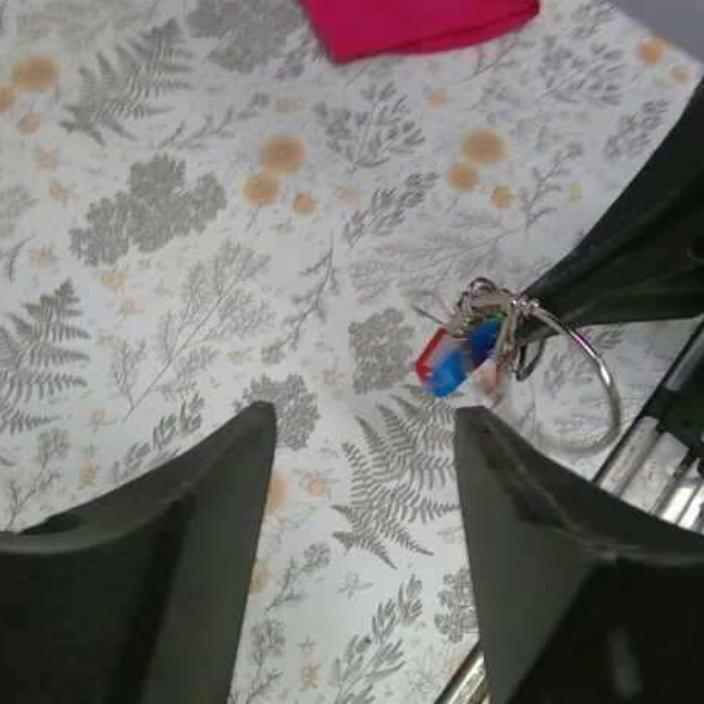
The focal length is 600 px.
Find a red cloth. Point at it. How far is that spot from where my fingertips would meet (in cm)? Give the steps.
Where the fingertips would meet: at (361, 417), depth ≈ 14.9 cm
Red cloth: at (367, 10), depth ≈ 57.5 cm
Forward = object depth - fingertip depth = 57.5 - 14.9 = 42.6 cm
Right of the fingertips ≈ -0.5 cm
Down from the fingertips ≈ -34.0 cm
Distance = √(forward² + right² + down²) = √(42.6² + (-0.5)² + (-34.0)²) = 54.5 cm
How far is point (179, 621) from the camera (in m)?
0.074
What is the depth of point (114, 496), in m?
0.087
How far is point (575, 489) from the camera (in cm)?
9.1
